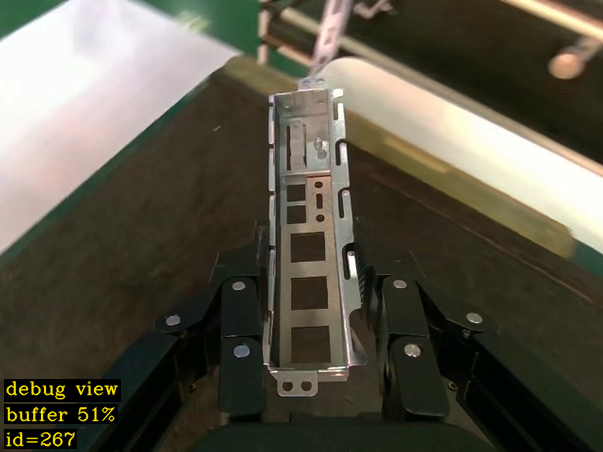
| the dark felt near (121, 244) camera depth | 37.0 centimetres |
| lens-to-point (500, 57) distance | 133.9 centimetres |
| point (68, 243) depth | 36.1 centimetres |
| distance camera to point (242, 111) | 46.5 centimetres |
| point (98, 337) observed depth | 33.1 centimetres |
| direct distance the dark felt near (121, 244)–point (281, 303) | 27.2 centimetres |
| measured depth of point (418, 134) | 55.7 centimetres |
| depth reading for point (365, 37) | 121.5 centimetres |
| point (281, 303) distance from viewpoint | 14.9 centimetres |
